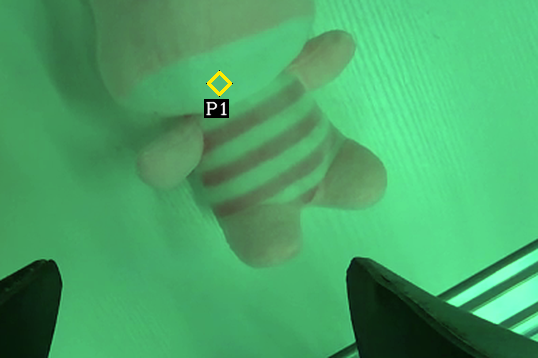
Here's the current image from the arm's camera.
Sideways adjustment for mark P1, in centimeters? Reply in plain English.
The arm's lateral step to align the jaws with mark P1 is 0.8 cm to the right.
